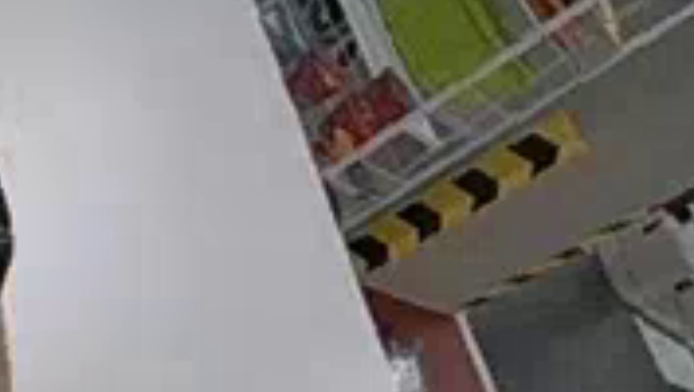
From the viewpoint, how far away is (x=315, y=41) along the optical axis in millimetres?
2523

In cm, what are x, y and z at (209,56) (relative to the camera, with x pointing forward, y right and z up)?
(62.3, -10.1, 10.1)

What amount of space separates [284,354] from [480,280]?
8.577 feet

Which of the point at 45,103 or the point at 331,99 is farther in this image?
the point at 331,99

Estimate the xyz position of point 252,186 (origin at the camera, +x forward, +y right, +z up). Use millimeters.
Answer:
(572, -64, 6)

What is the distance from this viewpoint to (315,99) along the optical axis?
196.7 cm

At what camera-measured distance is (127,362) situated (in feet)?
1.229

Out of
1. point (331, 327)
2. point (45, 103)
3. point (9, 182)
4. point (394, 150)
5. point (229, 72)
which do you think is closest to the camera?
point (9, 182)

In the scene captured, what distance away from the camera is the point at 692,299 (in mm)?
7856

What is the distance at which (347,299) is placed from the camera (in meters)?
0.599

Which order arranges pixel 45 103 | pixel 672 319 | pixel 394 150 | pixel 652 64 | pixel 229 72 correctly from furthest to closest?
pixel 672 319
pixel 652 64
pixel 394 150
pixel 229 72
pixel 45 103

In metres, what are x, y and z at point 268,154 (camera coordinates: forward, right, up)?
(0.620, -0.058, 0.029)

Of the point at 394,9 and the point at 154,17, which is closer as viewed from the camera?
the point at 154,17

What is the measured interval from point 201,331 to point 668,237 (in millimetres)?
7244

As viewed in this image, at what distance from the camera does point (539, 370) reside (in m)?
4.011

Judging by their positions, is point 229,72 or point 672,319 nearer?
point 229,72

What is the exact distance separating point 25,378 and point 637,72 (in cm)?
218.9

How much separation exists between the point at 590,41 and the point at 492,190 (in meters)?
0.757

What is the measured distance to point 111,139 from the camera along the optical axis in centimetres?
46.0

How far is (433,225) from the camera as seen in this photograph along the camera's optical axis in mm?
2533

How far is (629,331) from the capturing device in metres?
6.224

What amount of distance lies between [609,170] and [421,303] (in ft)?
2.702

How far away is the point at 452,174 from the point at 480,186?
0.089m
